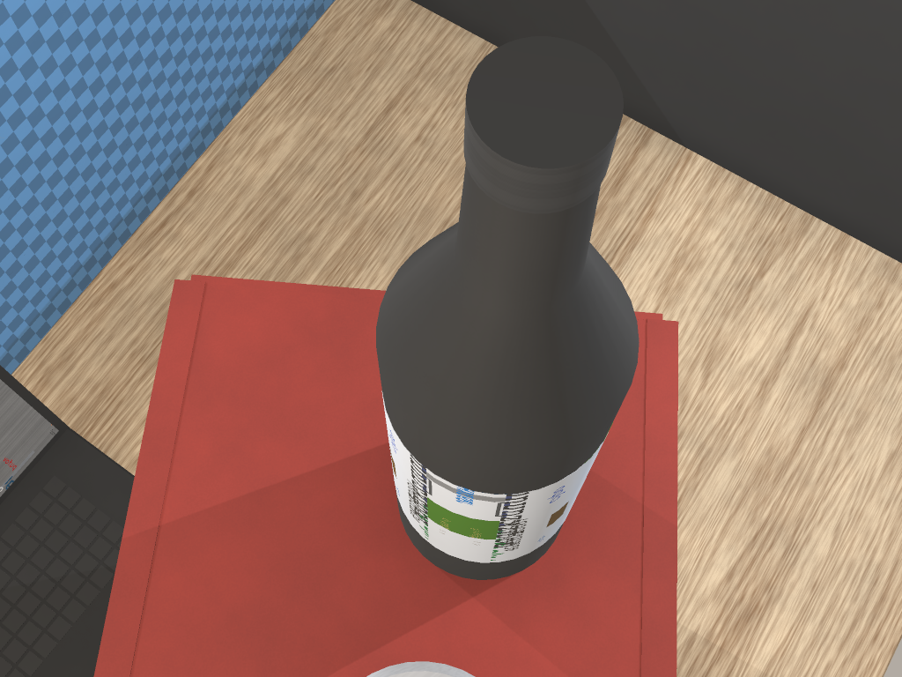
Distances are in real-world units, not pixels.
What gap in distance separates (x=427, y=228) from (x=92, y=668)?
54.6 centimetres

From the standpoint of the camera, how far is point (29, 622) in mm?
986

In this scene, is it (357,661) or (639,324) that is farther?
(639,324)

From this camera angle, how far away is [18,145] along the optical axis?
1.002m

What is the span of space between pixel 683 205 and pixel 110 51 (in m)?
0.615

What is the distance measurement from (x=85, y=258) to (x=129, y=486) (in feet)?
0.993

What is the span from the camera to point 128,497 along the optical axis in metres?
1.032

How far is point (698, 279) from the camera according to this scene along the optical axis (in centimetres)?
114.2

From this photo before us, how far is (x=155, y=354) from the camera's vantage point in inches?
43.37

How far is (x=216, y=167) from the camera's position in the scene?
1.187 meters

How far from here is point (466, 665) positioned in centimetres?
45.4

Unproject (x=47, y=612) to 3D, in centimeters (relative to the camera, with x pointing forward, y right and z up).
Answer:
(98.9, -37.1, -25.2)

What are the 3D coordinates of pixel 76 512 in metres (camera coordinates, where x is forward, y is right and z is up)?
(1.025, -0.357, -0.166)

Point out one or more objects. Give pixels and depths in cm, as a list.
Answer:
- bottle [510, 320]: 25.9 cm

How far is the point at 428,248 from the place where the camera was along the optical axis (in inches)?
11.52

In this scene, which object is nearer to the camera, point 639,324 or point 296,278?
point 639,324

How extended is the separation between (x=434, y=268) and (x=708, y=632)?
82.1cm

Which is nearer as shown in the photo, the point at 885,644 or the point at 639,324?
the point at 639,324
